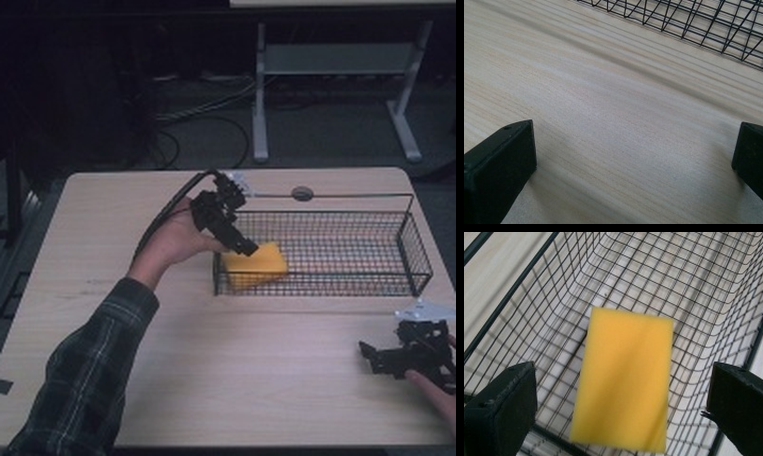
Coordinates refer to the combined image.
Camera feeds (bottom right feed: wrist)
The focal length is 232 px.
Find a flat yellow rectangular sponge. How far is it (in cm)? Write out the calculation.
Pixel: (624, 381)
Edge pixels: (616, 447), (634, 312)
Size in pixels = sqrt((634 - 616)**2 + (447 - 312)**2) = 136 px
Actual size ~ 10.4 cm
Distance from the camera = focal length * actual size / size in pixels = 232 * 10.4 / 136 = 17.7 cm
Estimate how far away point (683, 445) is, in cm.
19.4
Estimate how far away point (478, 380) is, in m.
0.206
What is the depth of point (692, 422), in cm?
19.9
